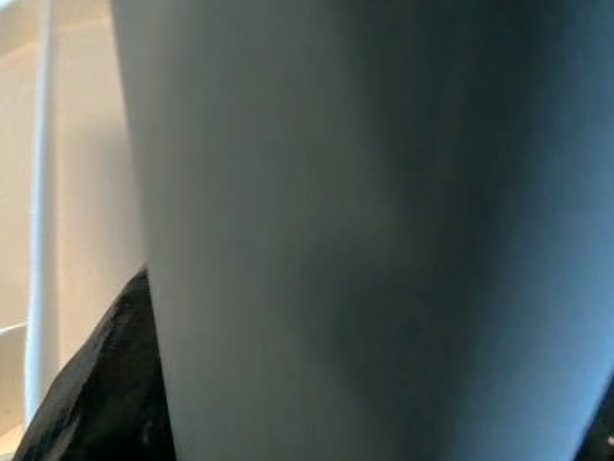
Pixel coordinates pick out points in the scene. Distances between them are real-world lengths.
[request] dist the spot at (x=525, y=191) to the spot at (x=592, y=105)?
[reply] 8 millimetres
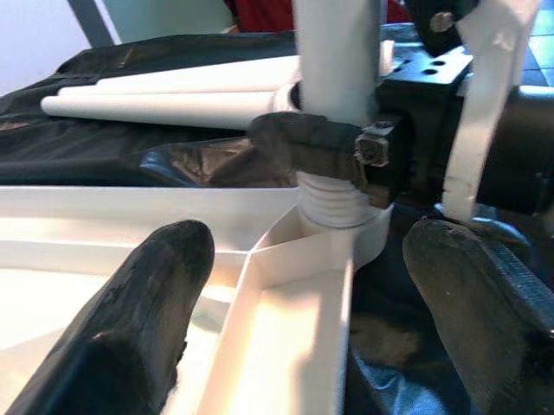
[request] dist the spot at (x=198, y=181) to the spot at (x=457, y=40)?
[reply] 199 millimetres
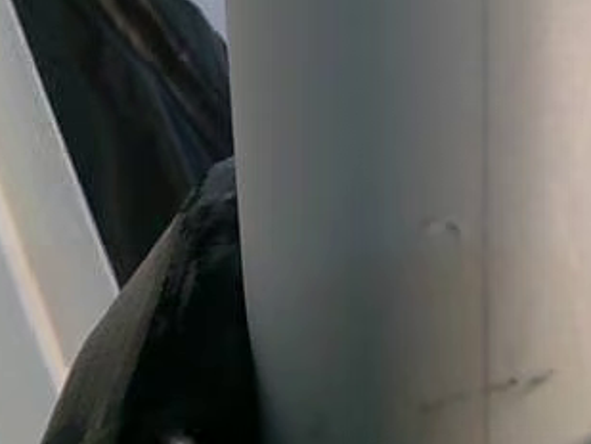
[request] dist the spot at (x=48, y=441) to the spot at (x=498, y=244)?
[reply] 36 millimetres
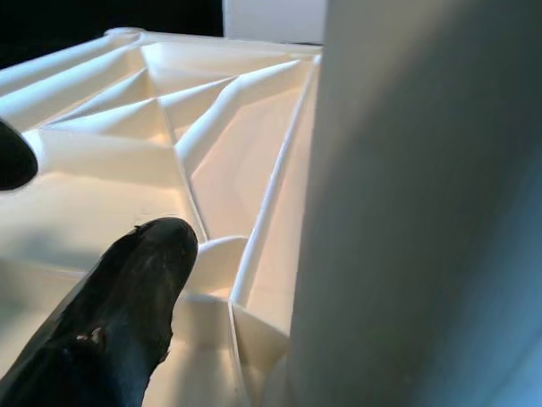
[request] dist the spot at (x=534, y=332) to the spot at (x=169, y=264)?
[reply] 71 millimetres
